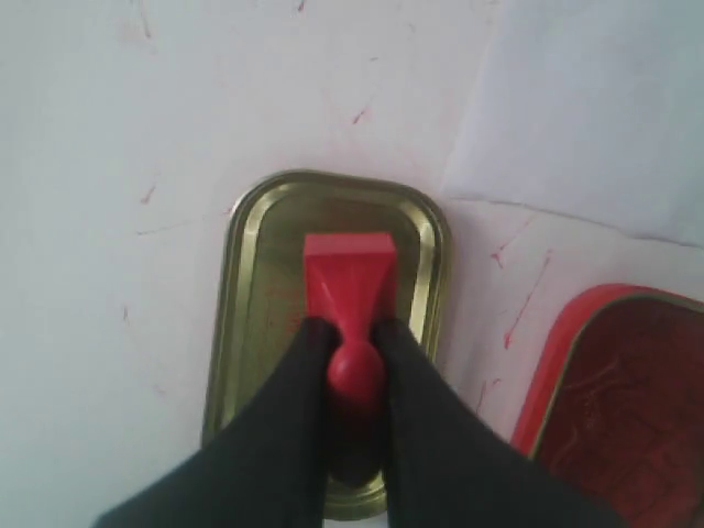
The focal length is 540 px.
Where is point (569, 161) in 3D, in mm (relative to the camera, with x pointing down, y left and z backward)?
(-30, -83, -206)

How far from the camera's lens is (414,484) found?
6.7cm

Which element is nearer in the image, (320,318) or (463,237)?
(320,318)

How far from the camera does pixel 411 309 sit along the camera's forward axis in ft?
0.691

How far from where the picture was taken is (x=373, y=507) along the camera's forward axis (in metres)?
0.212

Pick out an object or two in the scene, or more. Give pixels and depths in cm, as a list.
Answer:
- open gold tin (251, 288): 20.9 cm
- red stamp (350, 281): 11.5 cm
- white paper (594, 116): 20.4 cm

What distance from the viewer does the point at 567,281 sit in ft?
0.694

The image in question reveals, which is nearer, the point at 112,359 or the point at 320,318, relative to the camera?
the point at 320,318

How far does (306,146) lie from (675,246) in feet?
0.481

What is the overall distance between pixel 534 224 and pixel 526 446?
0.280ft

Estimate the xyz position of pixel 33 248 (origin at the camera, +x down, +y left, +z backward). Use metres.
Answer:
(0.003, 0.121, -0.210)

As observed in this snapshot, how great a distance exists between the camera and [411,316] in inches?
8.31

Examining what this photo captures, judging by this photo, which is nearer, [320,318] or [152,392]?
[320,318]

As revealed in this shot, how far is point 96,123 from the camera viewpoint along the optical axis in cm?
20.5

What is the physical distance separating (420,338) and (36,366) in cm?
15.1

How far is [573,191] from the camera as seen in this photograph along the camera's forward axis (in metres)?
0.207

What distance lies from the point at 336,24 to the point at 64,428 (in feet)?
0.620

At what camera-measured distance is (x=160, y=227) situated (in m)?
0.209
